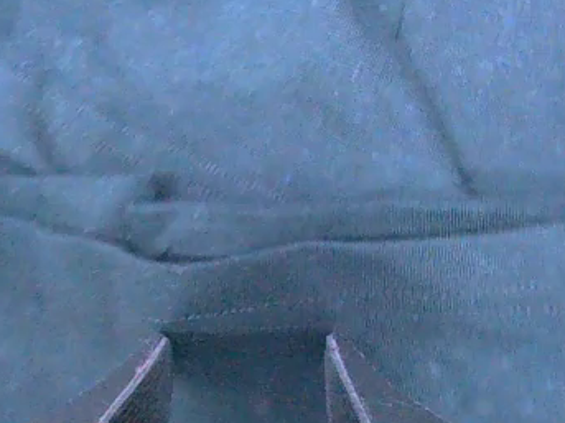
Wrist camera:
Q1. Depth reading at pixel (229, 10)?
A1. about 6.8 inches

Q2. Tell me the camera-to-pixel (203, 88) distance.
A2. about 6.9 inches

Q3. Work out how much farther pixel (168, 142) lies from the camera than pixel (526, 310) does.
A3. about 1.0 inches

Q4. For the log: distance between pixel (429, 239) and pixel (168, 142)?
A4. about 2.9 inches

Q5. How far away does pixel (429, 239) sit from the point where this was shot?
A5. about 6.2 inches

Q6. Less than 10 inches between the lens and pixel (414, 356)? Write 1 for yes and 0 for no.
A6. 1

